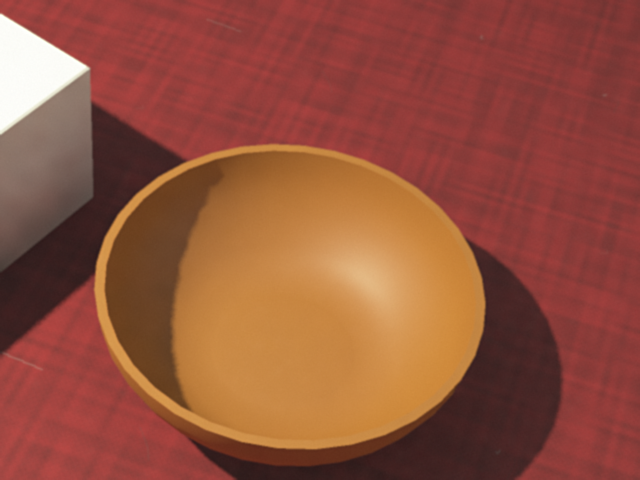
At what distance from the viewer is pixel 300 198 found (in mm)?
510

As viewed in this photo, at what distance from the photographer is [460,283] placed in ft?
1.57

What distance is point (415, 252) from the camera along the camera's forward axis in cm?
49.8

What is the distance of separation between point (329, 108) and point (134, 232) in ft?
0.41

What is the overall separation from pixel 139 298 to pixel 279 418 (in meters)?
0.06

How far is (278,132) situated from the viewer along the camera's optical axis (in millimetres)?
562

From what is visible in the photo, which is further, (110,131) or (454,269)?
(110,131)

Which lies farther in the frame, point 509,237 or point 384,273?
point 509,237

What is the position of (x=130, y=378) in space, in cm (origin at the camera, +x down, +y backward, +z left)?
(4.2, -43.3, 5.7)

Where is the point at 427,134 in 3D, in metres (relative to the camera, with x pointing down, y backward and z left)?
(-0.042, -0.570, -0.043)

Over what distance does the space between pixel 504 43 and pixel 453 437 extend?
204mm

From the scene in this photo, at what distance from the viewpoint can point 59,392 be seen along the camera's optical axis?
472 mm

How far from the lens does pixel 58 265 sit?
50.7cm

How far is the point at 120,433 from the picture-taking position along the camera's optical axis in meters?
0.46

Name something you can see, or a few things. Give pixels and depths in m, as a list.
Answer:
- bowl (288, 303): 0.501 m

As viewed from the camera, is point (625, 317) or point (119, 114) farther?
point (119, 114)

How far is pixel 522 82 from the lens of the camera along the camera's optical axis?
1.956ft

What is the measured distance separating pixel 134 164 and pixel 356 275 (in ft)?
0.33
